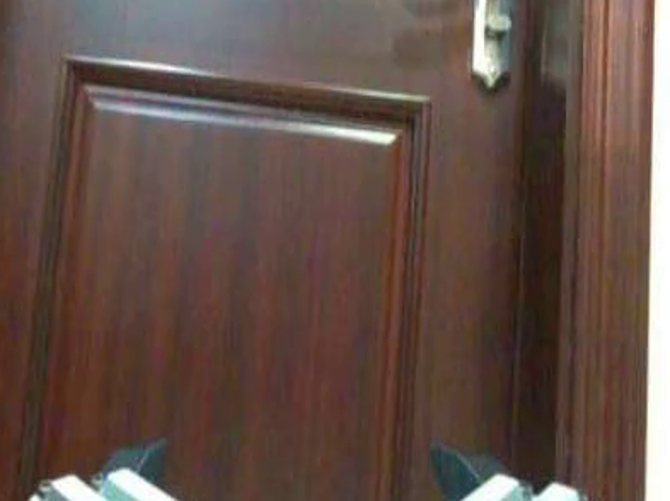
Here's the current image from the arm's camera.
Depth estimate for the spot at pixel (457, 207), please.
Somewhere near 66.6 cm.
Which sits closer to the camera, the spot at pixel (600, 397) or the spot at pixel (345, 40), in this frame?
That's the spot at pixel (600, 397).
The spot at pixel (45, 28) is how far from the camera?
About 63.6 cm from the camera.
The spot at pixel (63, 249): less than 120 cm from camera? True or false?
True.
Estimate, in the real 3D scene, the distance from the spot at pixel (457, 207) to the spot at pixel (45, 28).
My estimate is 51.9 cm.
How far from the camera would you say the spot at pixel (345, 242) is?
The spot at pixel (345, 242) sits about 64.9 cm away.
